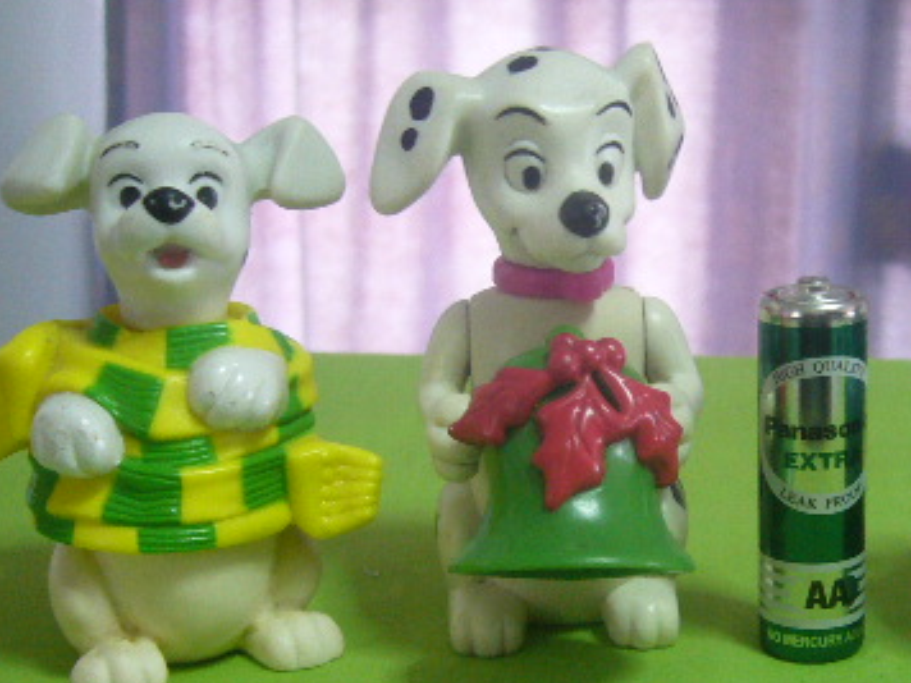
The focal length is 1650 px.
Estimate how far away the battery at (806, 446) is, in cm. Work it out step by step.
Endpoints: (813, 277), (813, 664)
Real size ≈ 5.2 cm
Size in the image = 664 - 277 = 387 px
Distance from the camera = focal length * real size / size in the image = 1650 * 5.2 / 387 = 22.2 cm
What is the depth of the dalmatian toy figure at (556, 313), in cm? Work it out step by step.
Endpoints: (521, 50), (564, 625)
Real size ≈ 8.0 cm
Size in the image = sqrt((564 - 521)^2 + (625 - 50)^2) = 577 px
Distance from the camera = focal length * real size / size in the image = 1650 * 8.0 / 577 = 22.9 cm
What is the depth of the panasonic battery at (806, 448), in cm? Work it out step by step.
Endpoints: (813, 278), (811, 664)
Real size ≈ 5.2 cm
Size in the image = sqrt((813 - 811)^2 + (664 - 278)^2) = 386 px
Distance from the camera = focal length * real size / size in the image = 1650 * 5.2 / 386 = 22.2 cm
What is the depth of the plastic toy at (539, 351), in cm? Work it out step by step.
Endpoints: (523, 49), (563, 625)
Real size ≈ 8.0 cm
Size in the image = sqrt((563 - 523)^2 + (625 - 49)^2) = 577 px
Distance from the camera = focal length * real size / size in the image = 1650 * 8.0 / 577 = 22.9 cm
